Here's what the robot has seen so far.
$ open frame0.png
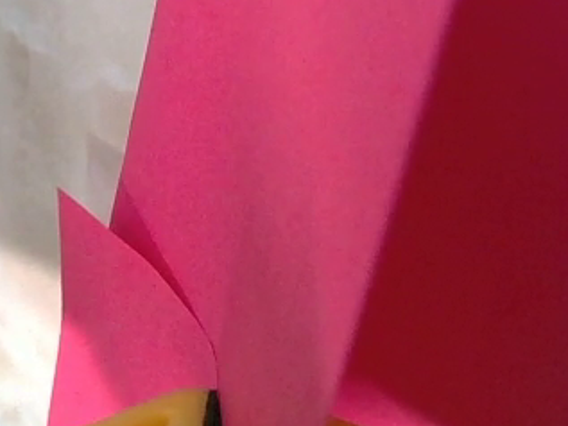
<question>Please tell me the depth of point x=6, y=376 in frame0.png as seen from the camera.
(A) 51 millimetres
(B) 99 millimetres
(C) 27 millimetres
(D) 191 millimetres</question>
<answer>D</answer>
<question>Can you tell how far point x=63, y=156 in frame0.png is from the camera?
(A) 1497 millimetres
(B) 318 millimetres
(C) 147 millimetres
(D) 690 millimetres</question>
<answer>C</answer>
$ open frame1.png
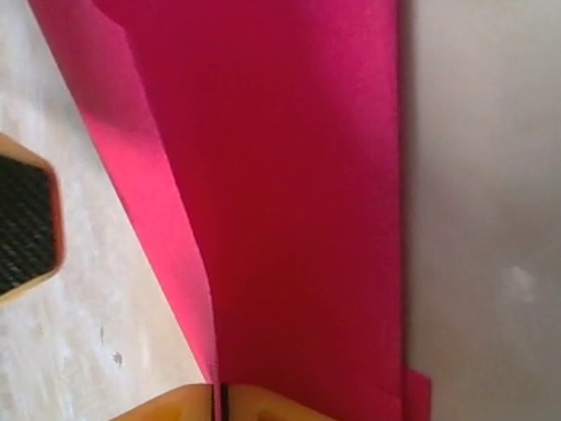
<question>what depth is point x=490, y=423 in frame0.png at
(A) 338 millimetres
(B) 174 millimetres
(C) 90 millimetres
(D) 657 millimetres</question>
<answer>C</answer>
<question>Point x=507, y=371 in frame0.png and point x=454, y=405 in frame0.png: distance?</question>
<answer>9 millimetres</answer>
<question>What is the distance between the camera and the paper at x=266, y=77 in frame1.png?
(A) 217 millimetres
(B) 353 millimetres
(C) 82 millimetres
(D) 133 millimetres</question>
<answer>C</answer>
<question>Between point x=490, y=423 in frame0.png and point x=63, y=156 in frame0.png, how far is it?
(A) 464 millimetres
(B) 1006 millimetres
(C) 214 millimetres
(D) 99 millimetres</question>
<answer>D</answer>
